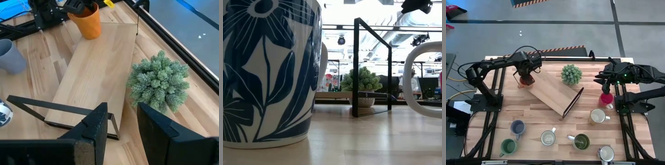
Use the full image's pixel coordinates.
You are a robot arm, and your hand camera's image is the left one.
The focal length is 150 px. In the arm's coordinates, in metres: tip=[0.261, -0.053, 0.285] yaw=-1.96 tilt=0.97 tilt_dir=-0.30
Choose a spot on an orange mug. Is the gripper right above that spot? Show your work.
Orange mug: pixel (88, 21)
Spot straight below the gripper: (131, 161)
Gap right in the image ≈ -0.100 m
Gap up in the image ≈ 0.372 m
Image right, in the arm's axes = (cos(yaw), sin(yaw)) = (cos(-1.96), sin(-1.96)) = (-0.379, -0.925)
Image up, in the arm's axes = (-sin(yaw), cos(yaw)) = (0.925, -0.379)
Move = gap right × image right + gap up × image up = -0.100 × (-0.379, -0.925) + 0.372 × (0.925, -0.379) = (0.382, -0.048) m
New position = tip + move = (0.261, -0.053) + (0.382, -0.048) = (0.643, -0.101) m
Distance to move = √(0.382² + (-0.048)²) = 0.385 m
Lined up (within 0.02 m)? 0.385 ≥ 0.02, so no
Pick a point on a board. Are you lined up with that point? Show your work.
Board: pixel (92, 78)
Spot straight below the gripper: (131, 161)
Gap right in the image ≈ -0.094 m
Gap up in the image ≈ 0.213 m
Image right, in the arm's axes = (cos(yaw), sin(yaw)) = (cos(-1.96), sin(-1.96)) = (-0.379, -0.925)
Image up, in the arm's axes = (-sin(yaw), cos(yaw)) = (0.925, -0.379)
Move = gap right × image right + gap up × image up = -0.094 × (-0.379, -0.925) + 0.213 × (0.925, -0.379) = (0.233, 0.006) m
New position = tip + move = (0.261, -0.053) + (0.233, 0.006) = (0.494, -0.047) m
Distance to move = √(0.233² + 0.006²) = 0.233 m
Lined up (within 0.02 m)? 0.233 ≥ 0.02, so no
